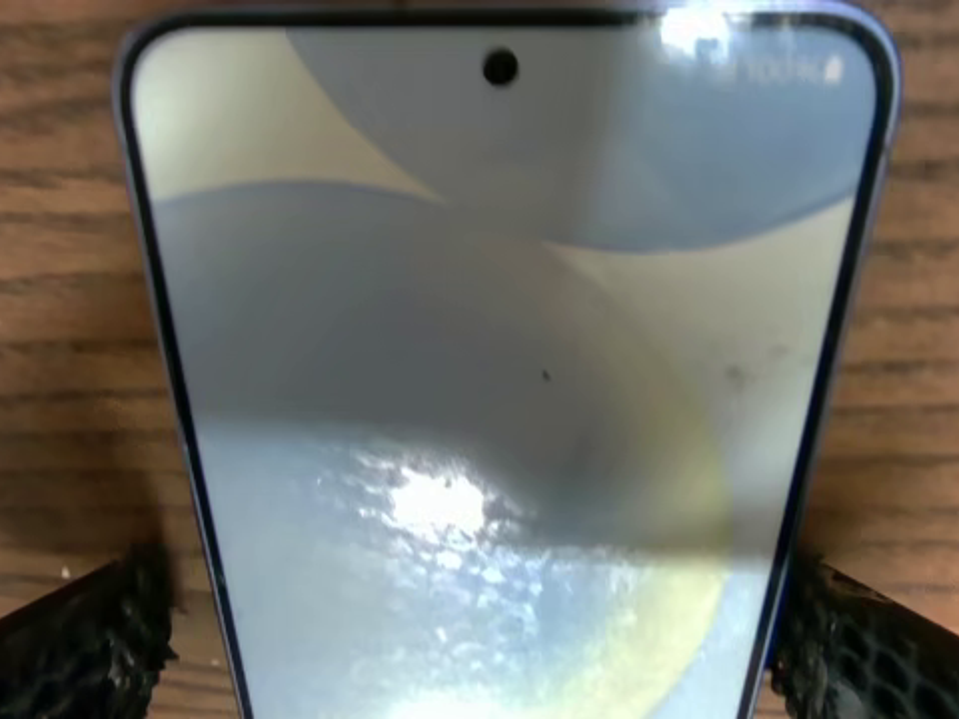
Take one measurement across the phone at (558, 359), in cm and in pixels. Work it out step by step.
True span ≈ 8.1 cm
Edge pixels: (166, 359), (834, 359)
Span in pixels = 834 − 166 = 668 px
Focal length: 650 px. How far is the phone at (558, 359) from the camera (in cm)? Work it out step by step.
Depth = focal length × true span ÷ span in pixels = 650 × 8.1 ÷ 668 = 7.9 cm
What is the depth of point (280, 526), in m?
0.088
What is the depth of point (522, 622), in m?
0.095
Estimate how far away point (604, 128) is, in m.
0.068
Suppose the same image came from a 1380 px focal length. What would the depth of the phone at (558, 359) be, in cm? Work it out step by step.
Depth = focal length × true span ÷ span in pixels = 1380 × 8.1 ÷ 668 = 16.7 cm
